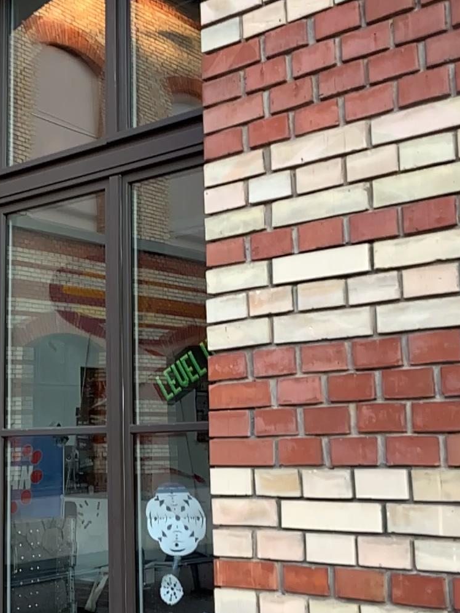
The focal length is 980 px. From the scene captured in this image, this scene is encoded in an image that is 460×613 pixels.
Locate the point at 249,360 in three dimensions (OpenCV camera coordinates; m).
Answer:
(0.05, 0.13, 2.33)

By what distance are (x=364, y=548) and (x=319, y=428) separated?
275 mm

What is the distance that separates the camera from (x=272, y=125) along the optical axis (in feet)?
7.73

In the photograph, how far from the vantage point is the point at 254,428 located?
2.30 metres

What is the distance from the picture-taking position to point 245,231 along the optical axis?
2374mm

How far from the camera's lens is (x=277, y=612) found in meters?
2.21

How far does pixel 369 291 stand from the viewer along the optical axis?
216 centimetres

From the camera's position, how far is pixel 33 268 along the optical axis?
4.86 metres

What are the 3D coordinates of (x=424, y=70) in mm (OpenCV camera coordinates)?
(415, -506, 2133)

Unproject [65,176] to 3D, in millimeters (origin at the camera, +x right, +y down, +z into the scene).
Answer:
(-529, -421, 3116)

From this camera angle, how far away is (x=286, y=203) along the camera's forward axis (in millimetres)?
2310

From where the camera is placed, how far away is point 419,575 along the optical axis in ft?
6.63

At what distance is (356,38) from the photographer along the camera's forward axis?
2240 mm
